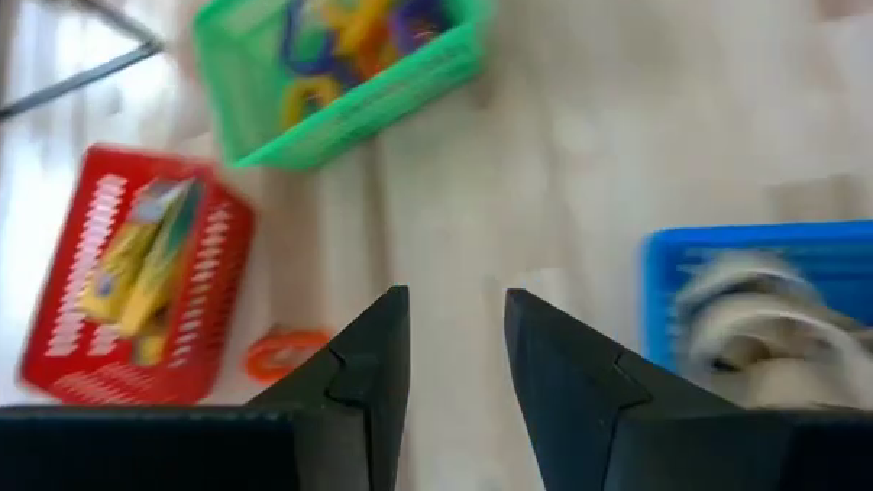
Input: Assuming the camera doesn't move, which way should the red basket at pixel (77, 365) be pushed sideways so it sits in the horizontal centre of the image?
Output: right
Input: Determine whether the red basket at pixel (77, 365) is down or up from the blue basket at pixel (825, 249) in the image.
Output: down
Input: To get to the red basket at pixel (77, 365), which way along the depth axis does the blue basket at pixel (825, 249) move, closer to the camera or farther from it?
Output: farther
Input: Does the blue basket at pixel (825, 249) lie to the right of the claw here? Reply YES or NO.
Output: YES
